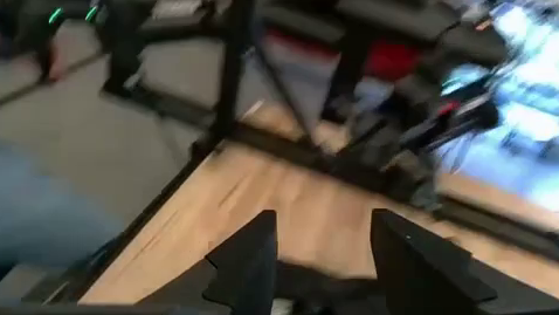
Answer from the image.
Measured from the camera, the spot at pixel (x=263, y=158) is 29.3 in away.
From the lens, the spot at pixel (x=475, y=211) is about 28.9 in away.
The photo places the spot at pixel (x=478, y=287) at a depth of 2.4 in.
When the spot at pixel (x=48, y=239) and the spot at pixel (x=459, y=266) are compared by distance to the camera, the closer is the spot at pixel (x=459, y=266).
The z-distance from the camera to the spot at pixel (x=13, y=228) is 21.9 in.
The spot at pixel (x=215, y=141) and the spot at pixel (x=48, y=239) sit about 12.7 in from each other.
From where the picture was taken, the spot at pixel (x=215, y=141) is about 29.6 in away.
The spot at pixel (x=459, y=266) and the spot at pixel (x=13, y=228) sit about 25.5 in from each other.
